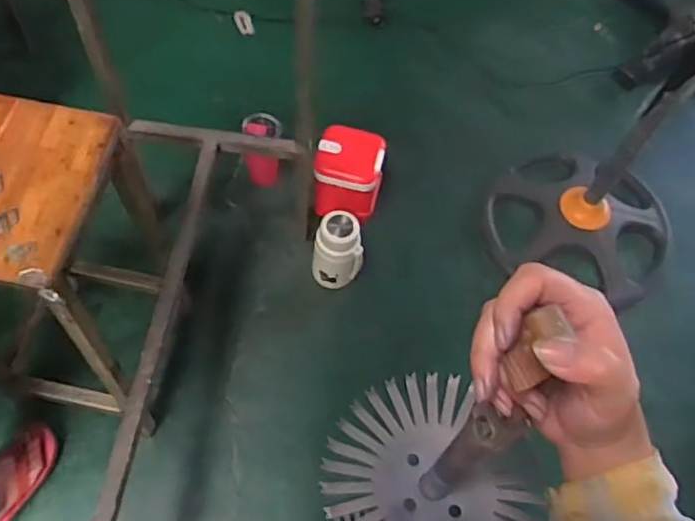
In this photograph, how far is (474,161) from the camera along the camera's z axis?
1.69 meters

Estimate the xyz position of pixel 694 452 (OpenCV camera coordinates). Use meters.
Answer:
(0.762, 0.424, 1.419)

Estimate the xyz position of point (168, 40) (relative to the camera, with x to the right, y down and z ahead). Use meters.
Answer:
(-0.521, -0.635, 1.937)

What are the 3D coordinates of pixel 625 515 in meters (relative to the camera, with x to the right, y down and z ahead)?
(0.148, 0.137, 0.342)

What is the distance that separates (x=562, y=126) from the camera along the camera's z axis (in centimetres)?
186.8

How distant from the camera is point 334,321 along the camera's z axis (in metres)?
1.52

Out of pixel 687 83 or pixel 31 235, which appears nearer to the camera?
pixel 31 235

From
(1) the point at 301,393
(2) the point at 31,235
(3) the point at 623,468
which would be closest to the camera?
(3) the point at 623,468

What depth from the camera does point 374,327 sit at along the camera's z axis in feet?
5.06

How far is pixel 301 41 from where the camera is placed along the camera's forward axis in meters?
1.09

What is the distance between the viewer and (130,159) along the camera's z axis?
54.53 inches

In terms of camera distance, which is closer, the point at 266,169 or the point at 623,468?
the point at 623,468

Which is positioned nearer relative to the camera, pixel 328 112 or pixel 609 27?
pixel 328 112

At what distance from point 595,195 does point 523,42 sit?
732mm

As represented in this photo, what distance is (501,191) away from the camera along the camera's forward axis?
169.6cm

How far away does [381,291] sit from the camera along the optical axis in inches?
61.94

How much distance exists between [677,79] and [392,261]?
2.292 feet

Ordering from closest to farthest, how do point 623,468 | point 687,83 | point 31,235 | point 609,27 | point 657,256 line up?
1. point 623,468
2. point 31,235
3. point 687,83
4. point 657,256
5. point 609,27

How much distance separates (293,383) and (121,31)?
1.24 meters

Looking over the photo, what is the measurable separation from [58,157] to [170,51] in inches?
43.59

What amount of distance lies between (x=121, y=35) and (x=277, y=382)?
1219 mm

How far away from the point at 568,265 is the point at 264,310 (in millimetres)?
771

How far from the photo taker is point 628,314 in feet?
5.37
